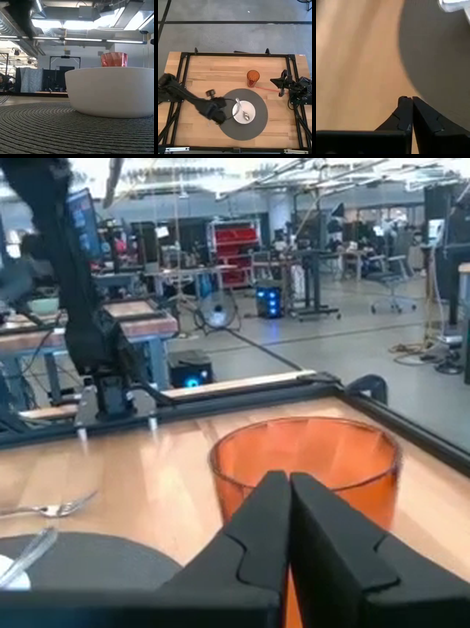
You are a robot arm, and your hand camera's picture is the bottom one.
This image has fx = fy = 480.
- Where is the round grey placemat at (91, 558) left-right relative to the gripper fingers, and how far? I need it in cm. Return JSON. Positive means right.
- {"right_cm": -16.1}
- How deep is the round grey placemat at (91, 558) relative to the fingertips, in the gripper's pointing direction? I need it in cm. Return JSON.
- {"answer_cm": 29.3}
